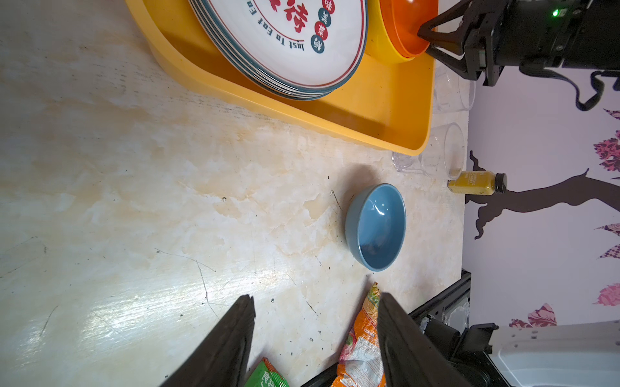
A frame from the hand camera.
If this picture were projected onto a screen, which side would the small bottle near x=474, y=182 be on for the audience in front: left or right? right
Does the right side of the frame lie nearer to the small bottle near x=474, y=182 than the left side does? yes
